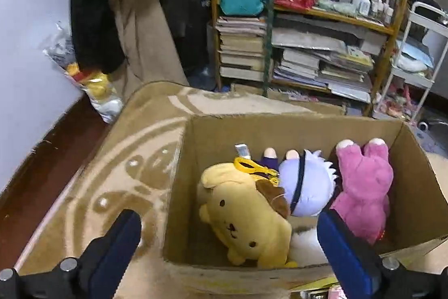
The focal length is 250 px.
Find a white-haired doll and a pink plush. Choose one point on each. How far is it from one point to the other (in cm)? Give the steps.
White-haired doll: at (305, 183), depth ≈ 24.5 cm
Pink plush: at (361, 188), depth ≈ 22.7 cm
Difference in the image plane ≈ 5.8 cm
Depth difference = 24.5 - 22.7 = 1.8 cm
Straight-line distance = √(difference in the image plane² + depth difference²) = √(5.8² + 1.8²) = 6.1 cm
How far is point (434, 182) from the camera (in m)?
0.18
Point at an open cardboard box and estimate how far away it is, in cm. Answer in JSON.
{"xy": [430, 188], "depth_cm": 18.6}
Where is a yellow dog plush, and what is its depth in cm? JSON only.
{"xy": [245, 216], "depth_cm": 21.2}
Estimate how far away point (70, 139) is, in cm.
102.0
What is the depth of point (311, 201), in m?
0.25
